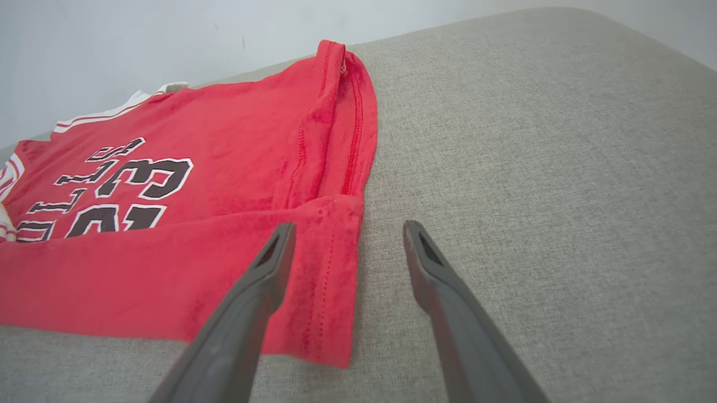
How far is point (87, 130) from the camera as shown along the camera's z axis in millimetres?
306

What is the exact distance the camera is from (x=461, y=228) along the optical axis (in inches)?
5.56

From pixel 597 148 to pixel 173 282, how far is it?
9.98 inches

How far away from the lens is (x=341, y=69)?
224mm

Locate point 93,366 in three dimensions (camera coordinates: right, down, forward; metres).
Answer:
(-0.140, 0.077, 0.137)

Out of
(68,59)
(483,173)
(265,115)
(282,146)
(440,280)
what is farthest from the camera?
(68,59)

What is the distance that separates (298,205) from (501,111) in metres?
0.152

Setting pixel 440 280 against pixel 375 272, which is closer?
pixel 440 280

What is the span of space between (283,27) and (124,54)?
0.295 metres

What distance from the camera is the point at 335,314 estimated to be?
123 millimetres

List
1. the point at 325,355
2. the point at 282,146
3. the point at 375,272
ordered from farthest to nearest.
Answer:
the point at 282,146, the point at 375,272, the point at 325,355

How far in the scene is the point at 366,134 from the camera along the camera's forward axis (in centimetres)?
19.2

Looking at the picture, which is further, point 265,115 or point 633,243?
point 265,115

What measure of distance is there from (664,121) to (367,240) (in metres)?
0.200

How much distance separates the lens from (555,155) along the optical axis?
0.158 metres

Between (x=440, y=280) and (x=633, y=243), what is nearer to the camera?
(x=440, y=280)

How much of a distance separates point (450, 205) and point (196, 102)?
276 mm

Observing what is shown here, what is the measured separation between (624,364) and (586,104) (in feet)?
0.539

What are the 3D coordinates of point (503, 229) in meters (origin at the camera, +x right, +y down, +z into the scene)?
(0.073, 0.004, 0.137)

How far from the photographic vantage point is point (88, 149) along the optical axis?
0.271 m

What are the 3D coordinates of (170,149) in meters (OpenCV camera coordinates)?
(-0.164, -0.063, 0.234)

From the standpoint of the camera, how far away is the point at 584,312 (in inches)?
4.38

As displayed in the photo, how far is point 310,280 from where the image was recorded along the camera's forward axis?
0.133m
